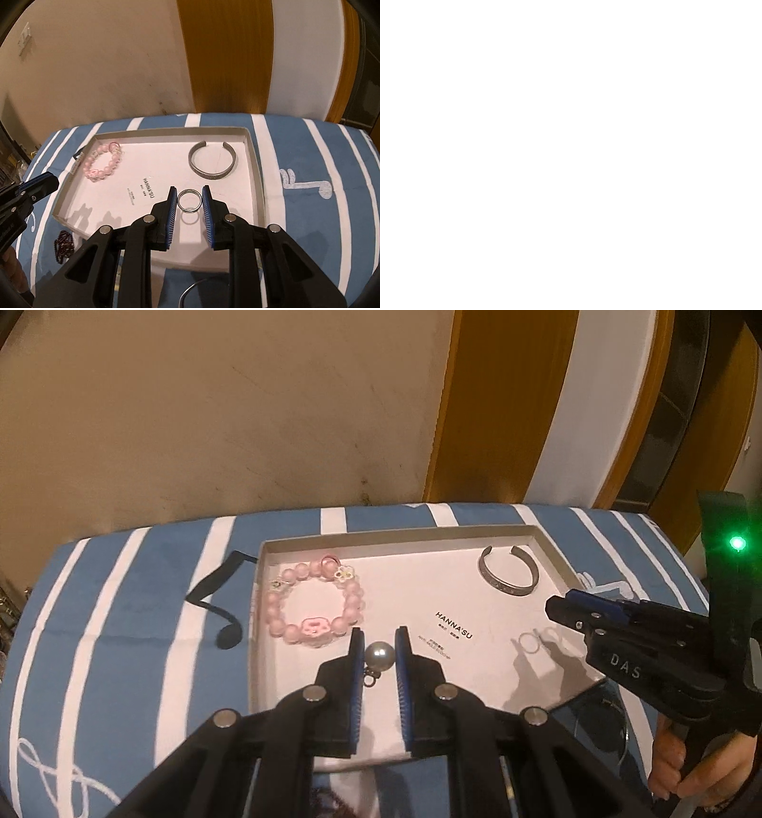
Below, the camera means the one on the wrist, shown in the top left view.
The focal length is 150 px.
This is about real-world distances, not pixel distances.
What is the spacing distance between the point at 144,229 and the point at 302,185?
208 mm

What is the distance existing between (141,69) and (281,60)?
0.295 metres

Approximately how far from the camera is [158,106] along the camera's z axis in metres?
0.347

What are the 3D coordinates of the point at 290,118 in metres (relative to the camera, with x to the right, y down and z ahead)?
(0.221, -0.077, 0.258)

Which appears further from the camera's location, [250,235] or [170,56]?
[170,56]

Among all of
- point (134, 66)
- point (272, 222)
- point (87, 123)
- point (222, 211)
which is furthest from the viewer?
point (87, 123)

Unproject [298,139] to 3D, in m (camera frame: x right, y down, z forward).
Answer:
(0.203, -0.027, 0.217)

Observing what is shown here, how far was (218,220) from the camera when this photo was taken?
7.9 cm

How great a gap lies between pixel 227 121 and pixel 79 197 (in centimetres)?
31.2

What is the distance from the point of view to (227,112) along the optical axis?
1.018 feet

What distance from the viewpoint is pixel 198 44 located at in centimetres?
20.7

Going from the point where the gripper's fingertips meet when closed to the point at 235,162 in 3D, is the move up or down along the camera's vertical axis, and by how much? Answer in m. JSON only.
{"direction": "up", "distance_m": 0.024}

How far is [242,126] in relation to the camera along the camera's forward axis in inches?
10.16

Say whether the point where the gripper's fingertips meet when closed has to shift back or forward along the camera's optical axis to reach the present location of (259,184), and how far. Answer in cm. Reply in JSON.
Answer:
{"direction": "forward", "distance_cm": 2.2}

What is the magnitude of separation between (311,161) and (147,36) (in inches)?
14.86

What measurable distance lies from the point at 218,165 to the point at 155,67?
0.240 meters

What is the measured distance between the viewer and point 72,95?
0.331 metres

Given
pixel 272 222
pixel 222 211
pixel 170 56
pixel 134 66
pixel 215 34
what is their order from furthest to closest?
1. pixel 134 66
2. pixel 170 56
3. pixel 215 34
4. pixel 272 222
5. pixel 222 211

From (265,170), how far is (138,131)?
216 millimetres

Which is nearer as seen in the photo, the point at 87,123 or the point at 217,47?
the point at 217,47

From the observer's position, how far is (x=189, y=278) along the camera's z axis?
11.2cm

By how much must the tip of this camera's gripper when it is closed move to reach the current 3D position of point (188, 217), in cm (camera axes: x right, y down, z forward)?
(-0.2, 3.8, 3.3)

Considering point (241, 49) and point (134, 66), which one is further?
point (134, 66)

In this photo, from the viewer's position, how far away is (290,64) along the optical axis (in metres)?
0.199

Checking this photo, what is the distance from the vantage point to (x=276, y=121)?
257 mm

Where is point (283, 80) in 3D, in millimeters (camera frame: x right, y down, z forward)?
(195, -153, 231)

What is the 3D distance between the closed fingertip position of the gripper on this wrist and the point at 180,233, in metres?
0.060
